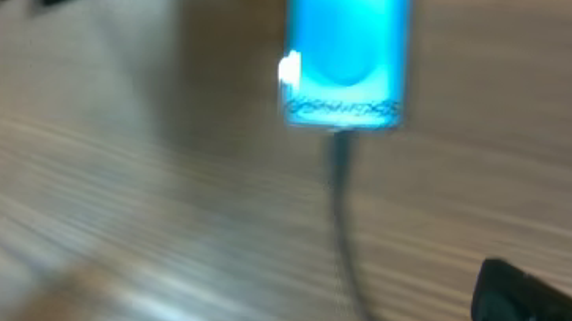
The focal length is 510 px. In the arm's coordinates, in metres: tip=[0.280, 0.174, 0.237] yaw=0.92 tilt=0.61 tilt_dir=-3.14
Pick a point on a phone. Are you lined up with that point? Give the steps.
Phone: pixel (344, 62)
Spot straight below the gripper: (383, 166)
Error right in the picture ~ -0.024 m
Error up in the picture ~ 0.066 m
Picture right, in the arm's axes = (cos(yaw), sin(yaw)) = (cos(0.92), sin(0.92)) = (0.606, 0.796)
Picture up, in the arm's axes = (-sin(yaw), cos(yaw)) = (-0.796, 0.606)
Move = error right * picture right + error up * picture up = -0.024 * (0.606, 0.796) + 0.066 * (-0.796, 0.606) = (-0.067, 0.021) m
Goal = tip + move = (0.280, 0.174) + (-0.067, 0.021) = (0.213, 0.195) m
Distance to move = sqrt((-0.067)**2 + 0.021**2) = 0.070 m
Lined up (within 0.02 m)? 0.070 >= 0.02, so no
